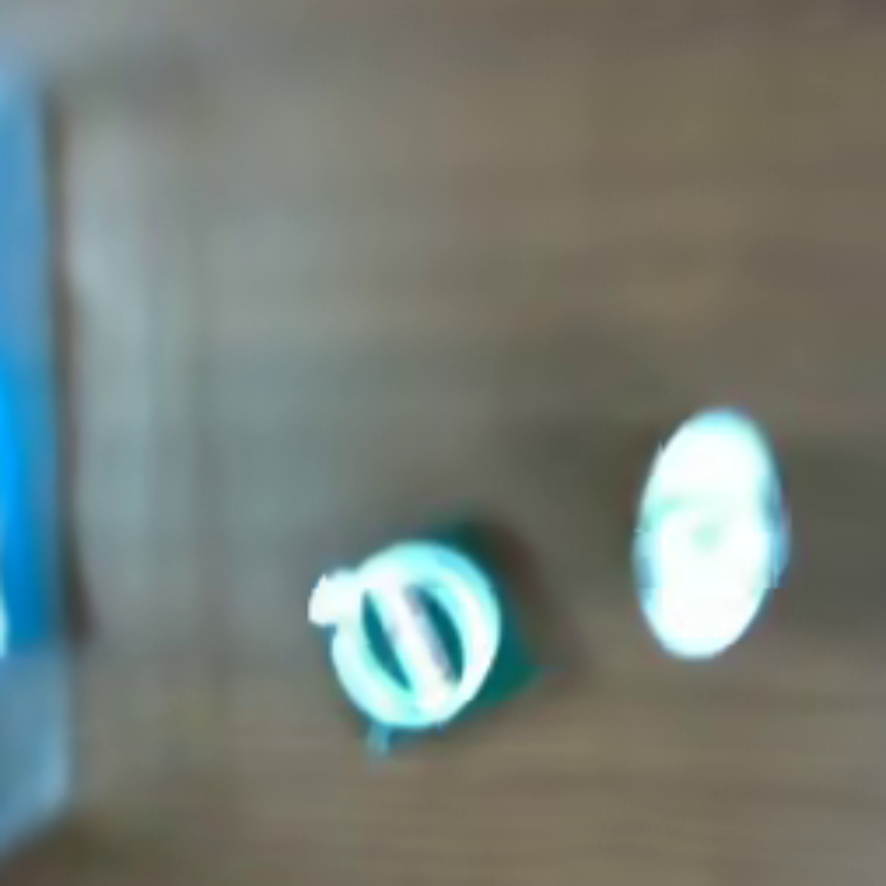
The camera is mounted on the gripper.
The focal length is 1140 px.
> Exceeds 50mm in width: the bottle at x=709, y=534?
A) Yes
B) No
B) No
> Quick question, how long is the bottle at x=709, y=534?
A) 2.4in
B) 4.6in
A) 2.4in
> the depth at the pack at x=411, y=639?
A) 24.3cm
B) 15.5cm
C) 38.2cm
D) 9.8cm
C) 38.2cm
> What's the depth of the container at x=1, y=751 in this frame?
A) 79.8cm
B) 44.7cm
B) 44.7cm
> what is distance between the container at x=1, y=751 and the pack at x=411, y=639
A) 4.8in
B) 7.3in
B) 7.3in
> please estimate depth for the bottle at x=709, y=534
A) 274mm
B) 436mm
A) 274mm
